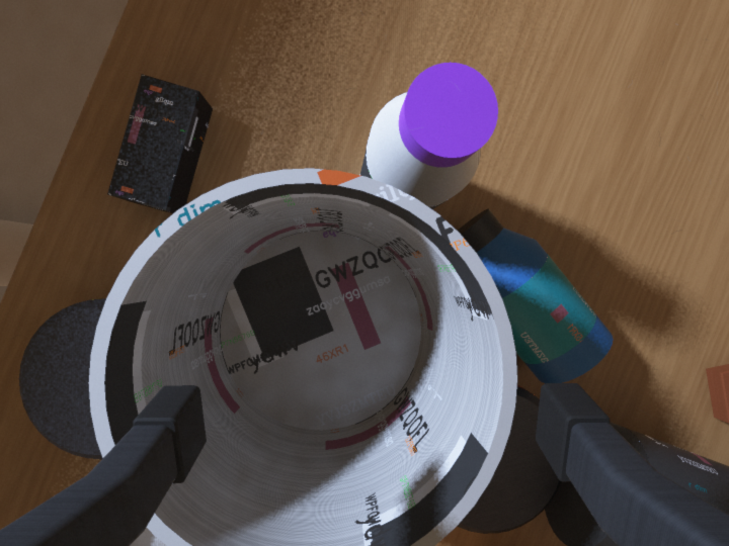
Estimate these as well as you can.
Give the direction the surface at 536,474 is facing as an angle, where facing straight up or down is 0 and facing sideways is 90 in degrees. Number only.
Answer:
0
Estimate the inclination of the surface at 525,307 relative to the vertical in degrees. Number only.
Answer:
66
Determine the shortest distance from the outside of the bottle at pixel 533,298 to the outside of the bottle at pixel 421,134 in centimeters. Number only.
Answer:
2.0
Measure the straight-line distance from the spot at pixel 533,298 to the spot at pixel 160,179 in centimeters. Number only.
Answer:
20.8
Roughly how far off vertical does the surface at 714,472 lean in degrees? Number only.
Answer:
27
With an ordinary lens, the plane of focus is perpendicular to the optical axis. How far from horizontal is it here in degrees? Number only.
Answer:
4
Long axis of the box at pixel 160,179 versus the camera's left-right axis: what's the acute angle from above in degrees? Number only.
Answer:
75
